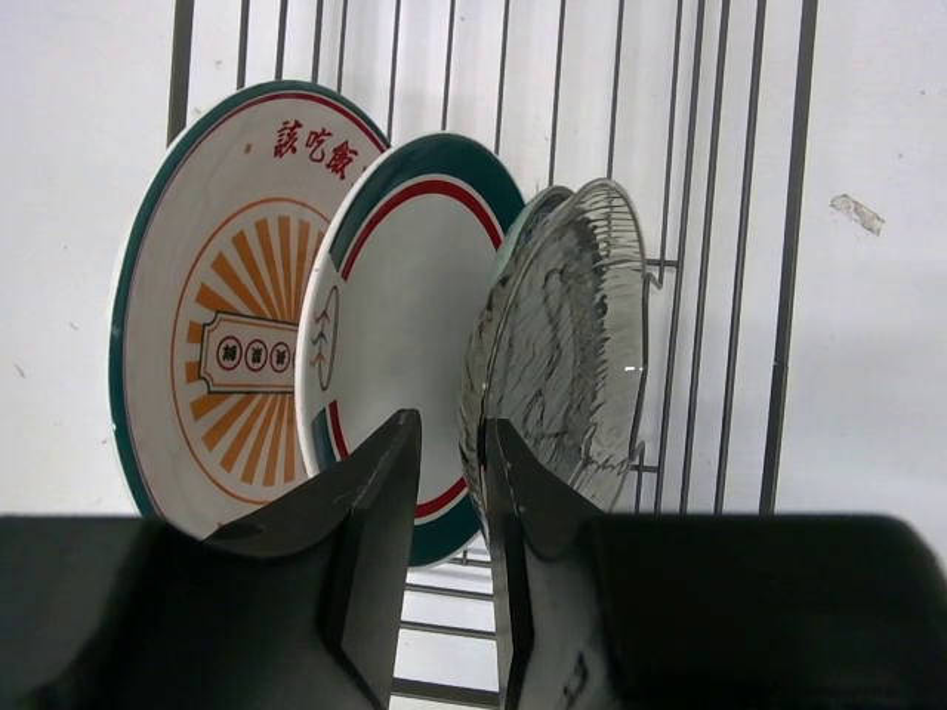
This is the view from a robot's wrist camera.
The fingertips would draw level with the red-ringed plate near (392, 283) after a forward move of 8.1 cm.
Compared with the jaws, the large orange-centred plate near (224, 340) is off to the left.
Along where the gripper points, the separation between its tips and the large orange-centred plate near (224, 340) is 5.3 cm.
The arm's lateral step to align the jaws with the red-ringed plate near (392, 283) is 2.5 cm to the left.
